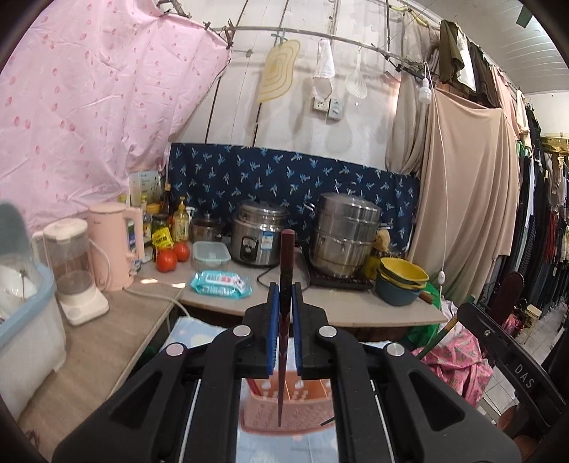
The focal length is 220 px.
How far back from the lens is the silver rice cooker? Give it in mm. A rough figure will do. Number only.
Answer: 883
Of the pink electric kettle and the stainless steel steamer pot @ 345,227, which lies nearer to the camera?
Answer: pink electric kettle
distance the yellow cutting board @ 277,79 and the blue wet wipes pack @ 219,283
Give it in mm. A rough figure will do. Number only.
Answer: 940
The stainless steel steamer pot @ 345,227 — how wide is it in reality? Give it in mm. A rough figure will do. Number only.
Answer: 262
